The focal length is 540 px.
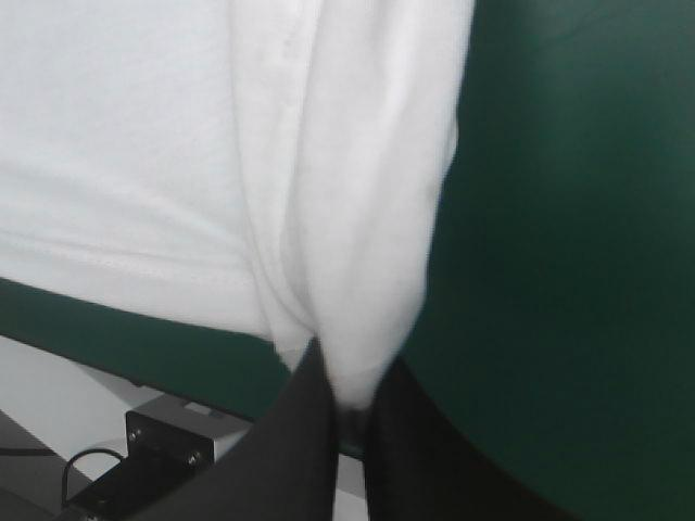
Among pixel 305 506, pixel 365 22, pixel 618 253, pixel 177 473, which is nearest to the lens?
pixel 305 506

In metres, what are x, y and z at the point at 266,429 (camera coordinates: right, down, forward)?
(-0.012, 0.029, 0.081)

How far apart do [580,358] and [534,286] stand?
26mm

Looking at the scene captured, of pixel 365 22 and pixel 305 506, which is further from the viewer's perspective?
pixel 365 22

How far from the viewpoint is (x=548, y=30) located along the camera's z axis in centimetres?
14.5

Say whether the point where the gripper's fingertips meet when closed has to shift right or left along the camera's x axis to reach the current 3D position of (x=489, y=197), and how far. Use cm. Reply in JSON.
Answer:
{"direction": "right", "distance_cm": 4.2}

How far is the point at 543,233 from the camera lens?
158 millimetres

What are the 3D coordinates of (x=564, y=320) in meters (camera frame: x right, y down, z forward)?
(0.065, 0.026, 0.162)

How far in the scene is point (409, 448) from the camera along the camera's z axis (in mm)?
76

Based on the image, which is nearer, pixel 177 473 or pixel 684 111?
pixel 684 111

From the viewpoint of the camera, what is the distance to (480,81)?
15.5 centimetres

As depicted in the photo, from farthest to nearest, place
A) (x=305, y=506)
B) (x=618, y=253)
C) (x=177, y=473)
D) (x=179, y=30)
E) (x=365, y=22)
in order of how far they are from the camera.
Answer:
(x=177, y=473) → (x=179, y=30) → (x=618, y=253) → (x=365, y=22) → (x=305, y=506)

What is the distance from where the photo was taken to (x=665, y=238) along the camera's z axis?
0.477 feet

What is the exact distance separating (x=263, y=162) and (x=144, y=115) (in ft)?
0.213

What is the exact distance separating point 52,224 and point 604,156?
0.223 m

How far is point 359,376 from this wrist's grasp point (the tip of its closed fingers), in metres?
0.020

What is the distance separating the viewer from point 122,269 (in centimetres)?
22.9

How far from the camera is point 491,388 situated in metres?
0.177

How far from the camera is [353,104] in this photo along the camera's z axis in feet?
0.407

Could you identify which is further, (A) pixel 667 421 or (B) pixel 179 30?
(B) pixel 179 30

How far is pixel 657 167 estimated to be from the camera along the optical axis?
0.142m

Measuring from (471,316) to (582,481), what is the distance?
6.2cm

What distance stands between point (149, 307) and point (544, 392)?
0.156m

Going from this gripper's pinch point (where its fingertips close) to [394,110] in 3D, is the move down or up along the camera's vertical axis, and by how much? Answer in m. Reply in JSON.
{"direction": "up", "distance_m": 0.061}

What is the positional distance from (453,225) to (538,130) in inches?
1.46

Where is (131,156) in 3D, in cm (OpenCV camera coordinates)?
(-8.5, -3.1, 21.5)

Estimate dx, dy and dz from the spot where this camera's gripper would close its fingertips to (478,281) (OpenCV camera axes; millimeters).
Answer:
(41, -17, 48)
